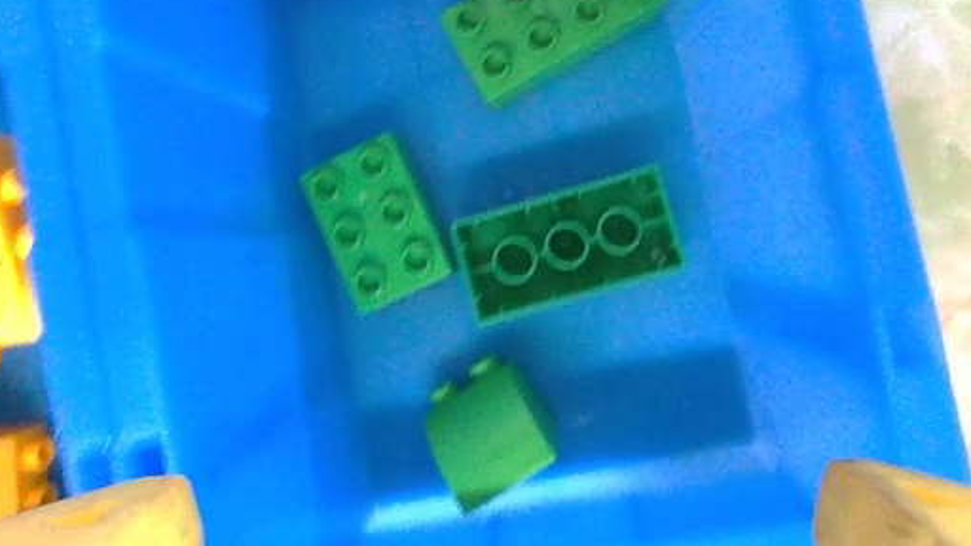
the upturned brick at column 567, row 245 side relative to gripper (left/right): Right.
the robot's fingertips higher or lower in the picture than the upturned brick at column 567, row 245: Lower.
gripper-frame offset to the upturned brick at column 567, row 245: 0.021 m to the right; 0.031 m down; 0.132 m forward.
